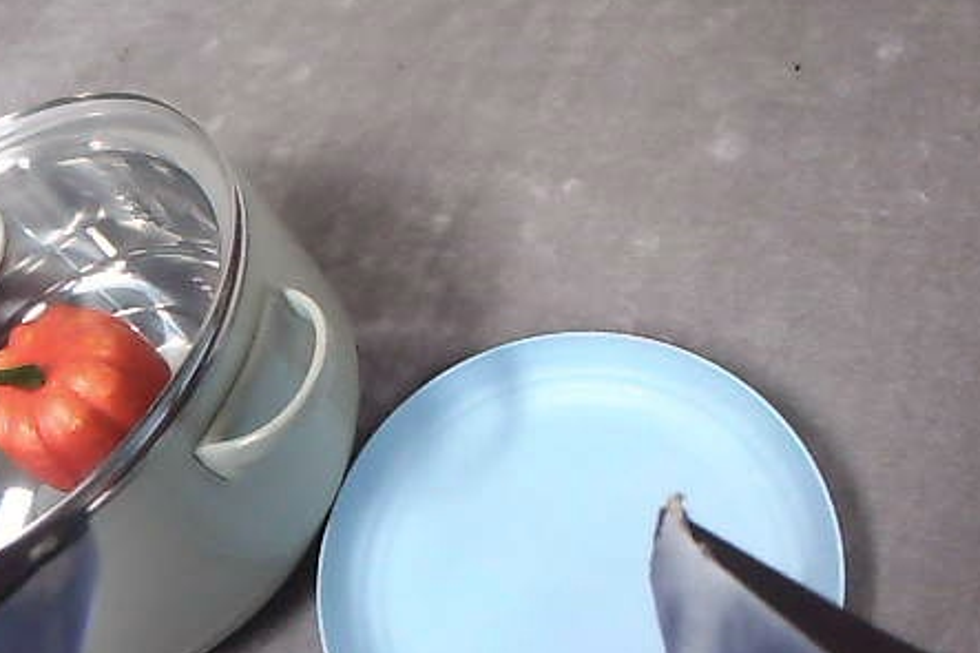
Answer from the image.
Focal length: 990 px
Camera view: the plate located at (494, 645) left or right of the gripper?
right
Let me know the depth of the plate located at (494, 645). In cm, please. Digits only.
39.6
What vertical offset, in the gripper frame, lies between the plate located at (494, 645) and the gripper's approach axis in cm? Digits only. Positive means up.
-18.3
